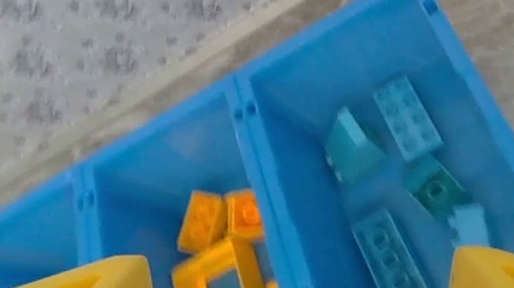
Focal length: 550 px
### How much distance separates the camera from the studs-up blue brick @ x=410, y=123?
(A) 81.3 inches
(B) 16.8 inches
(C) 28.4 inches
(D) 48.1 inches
(B)

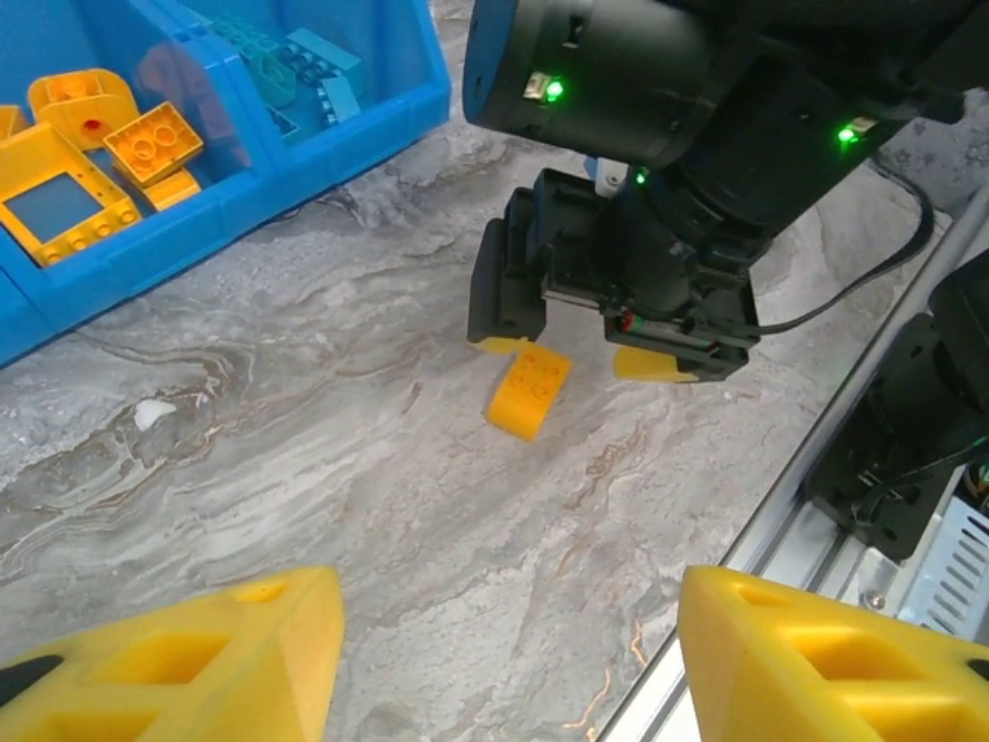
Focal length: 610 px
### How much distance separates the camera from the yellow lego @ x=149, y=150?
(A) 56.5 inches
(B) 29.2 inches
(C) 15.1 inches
(C)

